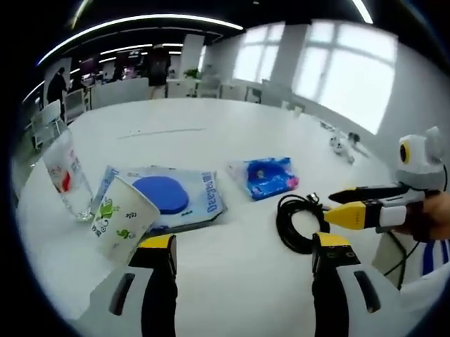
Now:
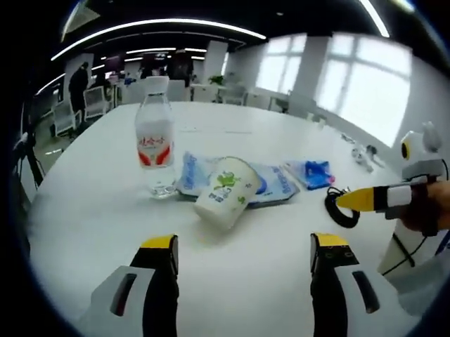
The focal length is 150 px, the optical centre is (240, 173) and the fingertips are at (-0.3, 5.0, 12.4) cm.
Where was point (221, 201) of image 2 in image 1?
[100, 235]
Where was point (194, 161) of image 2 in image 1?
[115, 175]
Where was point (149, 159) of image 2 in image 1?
[58, 186]
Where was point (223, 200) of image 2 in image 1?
[101, 234]
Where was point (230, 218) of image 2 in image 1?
[115, 254]
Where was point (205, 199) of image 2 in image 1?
[91, 231]
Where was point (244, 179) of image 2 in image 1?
[124, 208]
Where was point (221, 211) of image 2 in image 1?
[103, 247]
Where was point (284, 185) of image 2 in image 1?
[210, 201]
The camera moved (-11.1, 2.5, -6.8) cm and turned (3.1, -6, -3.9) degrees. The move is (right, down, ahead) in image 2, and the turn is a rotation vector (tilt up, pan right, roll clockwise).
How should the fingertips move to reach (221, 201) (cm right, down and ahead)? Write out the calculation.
Match in image 1: (100, 235)
Lens distortion: too large to triangulate
Estimated depth: about 16.7 cm
Right of the camera = (x - centre x) * depth / focal length = (221 - 240) * 16.7 / 150 = -2.1 cm
Down from the camera = (y - centre y) * depth / focal length = (201 - 173) * 16.7 / 150 = 3.1 cm
From the fingertips = (right, down, depth) - fingertips = (-2.1, 3.1, 16.7) - (-0.3, 5.0, 12.4) = (-1.8, -1.9, 4.3) cm
Would the fingertips close on that exact spot? no
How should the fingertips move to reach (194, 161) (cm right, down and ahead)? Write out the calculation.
Match in image 1: (115, 175)
Lens distortion: too large to triangulate
Estimated depth: about 28.7 cm
Right of the camera: about -9.2 cm
Down from the camera: about -2.4 cm
From the fingertips = (right, down, depth) - fingertips = (-9.2, -2.4, 28.7) - (-0.3, 5.0, 12.4) = (-8.9, -7.4, 16.3) cm
Would the fingertips close on that exact spot? no
